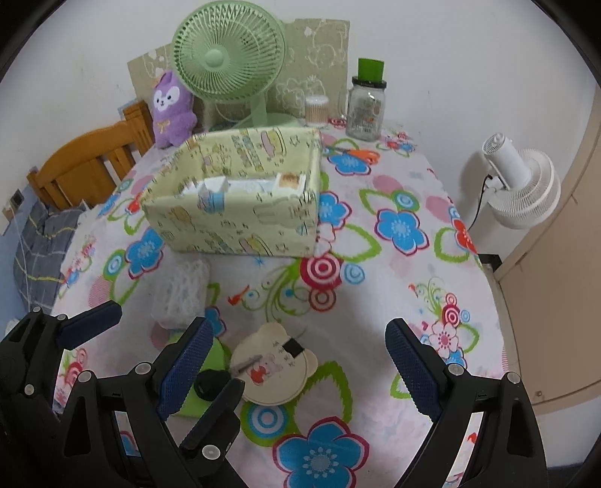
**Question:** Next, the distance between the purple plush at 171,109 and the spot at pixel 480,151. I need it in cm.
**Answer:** Approximately 92.6 centimetres

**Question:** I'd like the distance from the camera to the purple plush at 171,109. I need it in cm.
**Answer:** Approximately 41.2 centimetres

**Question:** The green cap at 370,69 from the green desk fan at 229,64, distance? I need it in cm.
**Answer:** Approximately 25.9 centimetres

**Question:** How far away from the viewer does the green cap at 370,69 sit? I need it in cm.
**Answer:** Approximately 31.8 centimetres

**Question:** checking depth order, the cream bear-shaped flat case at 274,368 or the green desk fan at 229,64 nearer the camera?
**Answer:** The cream bear-shaped flat case

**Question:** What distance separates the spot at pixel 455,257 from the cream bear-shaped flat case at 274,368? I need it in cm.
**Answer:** Approximately 27.0 centimetres

